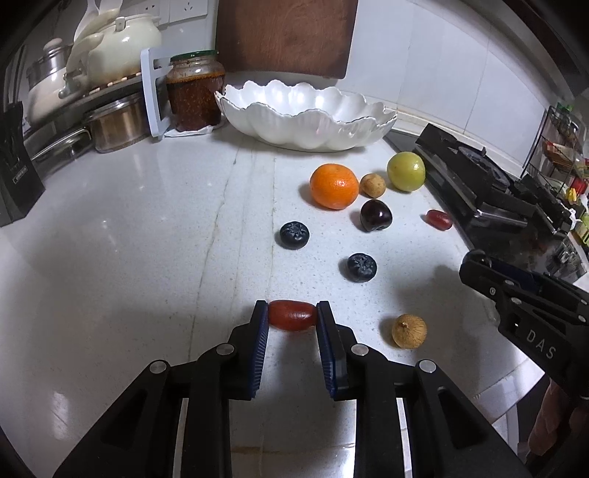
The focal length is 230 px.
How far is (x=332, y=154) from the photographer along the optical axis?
29.0 centimetres

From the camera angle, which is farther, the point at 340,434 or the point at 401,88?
the point at 401,88

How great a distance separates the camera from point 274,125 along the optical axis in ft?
0.746

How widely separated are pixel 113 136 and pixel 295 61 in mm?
372

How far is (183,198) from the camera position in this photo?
204 millimetres

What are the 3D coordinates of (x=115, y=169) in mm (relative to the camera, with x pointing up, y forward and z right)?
(122, 249, -268)

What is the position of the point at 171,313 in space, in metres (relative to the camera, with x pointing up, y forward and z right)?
(-0.041, 0.128, -0.078)

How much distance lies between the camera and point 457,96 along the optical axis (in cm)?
37.8

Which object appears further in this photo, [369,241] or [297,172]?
[297,172]

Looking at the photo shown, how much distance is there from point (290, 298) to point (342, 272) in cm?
4.3

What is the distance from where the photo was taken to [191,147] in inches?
11.19

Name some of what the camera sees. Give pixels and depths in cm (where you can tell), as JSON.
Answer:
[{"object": "small red oblong fruit", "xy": [293, 320], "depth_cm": 11.8}, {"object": "white teapot", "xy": [122, 42]}, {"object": "wooden board", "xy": [284, 37]}, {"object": "knife block", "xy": [15, 177]}, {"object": "jar", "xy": [195, 94], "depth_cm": 27.1}, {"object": "white scalloped bowl", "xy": [309, 125], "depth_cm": 22.1}]

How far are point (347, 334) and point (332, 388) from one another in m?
0.028

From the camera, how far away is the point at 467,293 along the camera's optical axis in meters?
0.155

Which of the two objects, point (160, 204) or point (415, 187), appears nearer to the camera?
point (160, 204)

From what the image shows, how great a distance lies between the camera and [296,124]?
0.221 m

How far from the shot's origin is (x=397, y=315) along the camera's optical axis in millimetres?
141

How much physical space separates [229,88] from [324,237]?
323 millimetres
